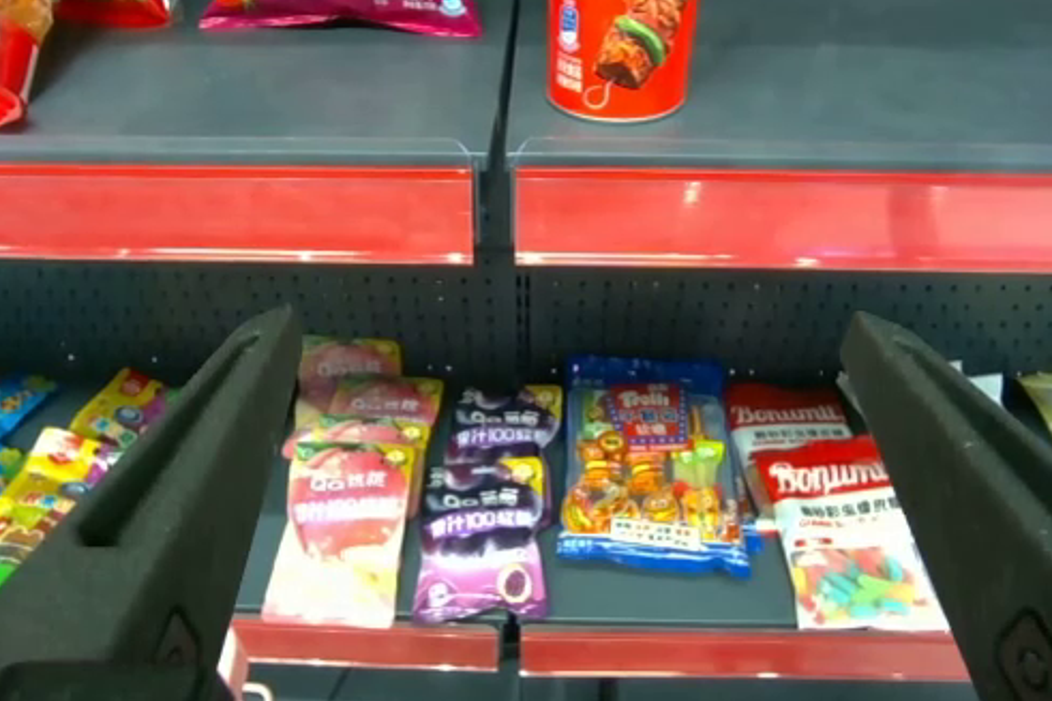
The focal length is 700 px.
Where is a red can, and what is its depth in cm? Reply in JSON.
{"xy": [622, 9], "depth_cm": 28.3}
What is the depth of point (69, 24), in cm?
42.8
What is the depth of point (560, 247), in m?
0.29
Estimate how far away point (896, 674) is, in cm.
57.0
